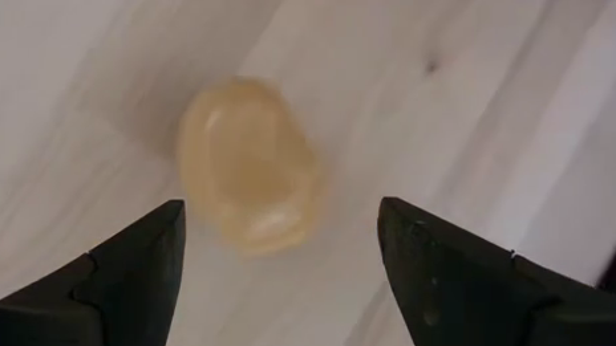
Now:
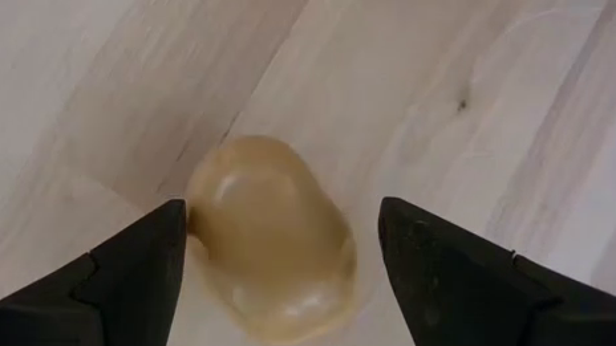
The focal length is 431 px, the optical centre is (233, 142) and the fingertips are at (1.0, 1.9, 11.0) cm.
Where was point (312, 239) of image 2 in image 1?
[284, 165]
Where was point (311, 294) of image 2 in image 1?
[278, 213]
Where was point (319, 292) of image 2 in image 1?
[285, 211]
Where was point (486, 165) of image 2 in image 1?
[450, 119]
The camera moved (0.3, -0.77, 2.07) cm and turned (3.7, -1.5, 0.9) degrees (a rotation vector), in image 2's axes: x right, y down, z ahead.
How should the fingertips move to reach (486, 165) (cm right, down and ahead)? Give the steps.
Same point in image 1: (450, 119)
Lens distortion: small
Corrected for the turn = (450, 119) rotated by (-3.7, 1.5, -0.9) degrees = (464, 143)
Parallax in x = 464 - 486 = -22 px
Pixels from centre = 464 - 233 = 231 px
Depth = (focal length * move right - pixels from centre * move ahead) / parallax = (431 * 0.3 - 231 * 2.07) / (-22) = (129.3 - 478.17) / (-22) = -348.87 / (-22) = 15.9 cm
Right of the camera = (x - centre x) * depth / focal length = (486 - 233) * 15.9 / 431 = 9.3 cm
Down from the camera = (y - centre y) * depth / focal length = (165 - 142) * 15.9 / 431 = 0.8 cm
From the fingertips = (right, down, depth) - fingertips = (9.3, 0.8, 15.9) - (1.0, 1.9, 11.0) = (8.3, -1.1, 4.9) cm
Between the fingers? no
